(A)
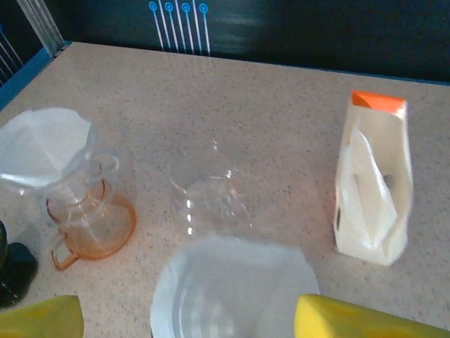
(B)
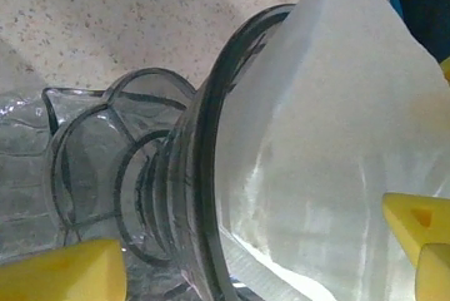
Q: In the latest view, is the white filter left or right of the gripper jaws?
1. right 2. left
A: 1
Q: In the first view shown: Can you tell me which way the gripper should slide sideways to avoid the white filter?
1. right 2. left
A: 1
